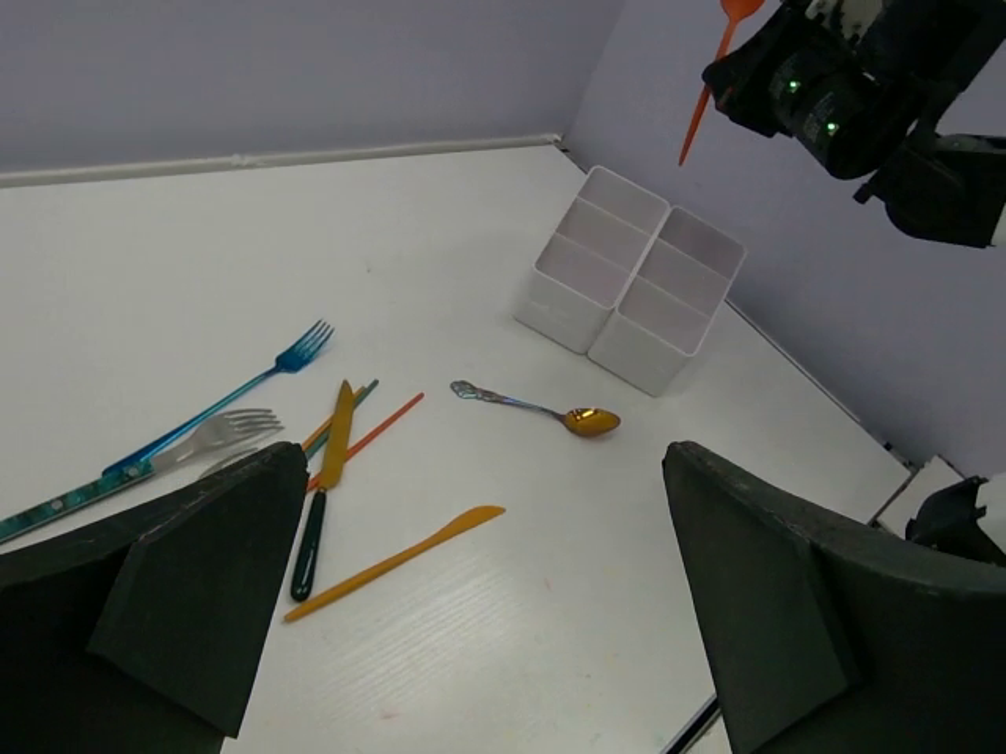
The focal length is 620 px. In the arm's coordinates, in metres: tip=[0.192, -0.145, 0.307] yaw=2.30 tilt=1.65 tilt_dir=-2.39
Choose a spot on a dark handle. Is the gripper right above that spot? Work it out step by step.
Dark handle: at (305, 564)
Where the gripper would land: (335, 752)
Offset right in the image ≈ -0.041 m
Offset up in the image ≈ 0.109 m
Image right, in the arm's axes = (cos(yaw), sin(yaw)) = (cos(2.30), sin(2.30)) = (-0.666, 0.746)
Image up, in the arm's axes = (-sin(yaw), cos(yaw)) = (-0.746, -0.666)
Move = offset right · image right + offset up · image up = -0.041 · (-0.666, 0.746) + 0.109 · (-0.746, -0.666) = (-0.054, -0.103) m
New position = tip + move = (0.192, -0.145) + (-0.054, -0.103) = (0.138, -0.248) m
Distance to move = √((-0.054)² + (-0.103)²) = 0.116 m
Lined up (within 0.02 m)? 0.116 ≥ 0.02, so no
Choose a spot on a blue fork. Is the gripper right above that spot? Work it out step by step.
Blue fork: at (312, 341)
Where the gripper would land: (335, 752)
Offset right in the image ≈ -0.080 m
Offset up in the image ≈ 0.318 m
Image right, in the arm's axes = (cos(yaw), sin(yaw)) = (cos(2.30), sin(2.30)) = (-0.666, 0.746)
Image up, in the arm's axes = (-sin(yaw), cos(yaw)) = (-0.746, -0.666)
Move = offset right · image right + offset up · image up = -0.080 · (-0.666, 0.746) + 0.318 · (-0.746, -0.666) = (-0.184, -0.271) m
New position = tip + move = (0.192, -0.145) + (-0.184, -0.271) = (0.008, -0.416) m
Distance to move = √((-0.184)² + (-0.271)²) = 0.328 m
Lined up (within 0.02 m)? 0.328 ≥ 0.02, so no
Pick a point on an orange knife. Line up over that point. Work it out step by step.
Orange knife: at (334, 462)
Where the gripper would land: (335, 752)
Offset right in the image ≈ -0.037 m
Offset up in the image ≈ 0.196 m
Image right, in the arm's axes = (cos(yaw), sin(yaw)) = (cos(2.30), sin(2.30)) = (-0.666, 0.746)
Image up, in the arm's axes = (-sin(yaw), cos(yaw)) = (-0.746, -0.666)
Move = offset right · image right + offset up · image up = -0.037 · (-0.666, 0.746) + 0.196 · (-0.746, -0.666) = (-0.122, -0.158) m
New position = tip + move = (0.192, -0.145) + (-0.122, -0.158) = (0.070, -0.303) m
Distance to move = √((-0.122)² + (-0.158)²) = 0.200 m
Already lined up (within 0.02 m)? 0.200 ≥ 0.02, so no
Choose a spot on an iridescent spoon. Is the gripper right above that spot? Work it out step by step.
Iridescent spoon: at (588, 423)
Where the gripper would land: (335, 752)
Offset right in the image ≈ 0.183 m
Offset up in the image ≈ 0.286 m
Image right, in the arm's axes = (cos(yaw), sin(yaw)) = (cos(2.30), sin(2.30)) = (-0.666, 0.746)
Image up, in the arm's axes = (-sin(yaw), cos(yaw)) = (-0.746, -0.666)
Move = offset right · image right + offset up · image up = 0.183 · (-0.666, 0.746) + 0.286 · (-0.746, -0.666) = (-0.335, -0.054) m
New position = tip + move = (0.192, -0.145) + (-0.335, -0.054) = (-0.143, -0.199) m
Distance to move = √((-0.335)² + (-0.054)²) = 0.339 m
Lined up (within 0.02 m)? 0.339 ≥ 0.02, so no
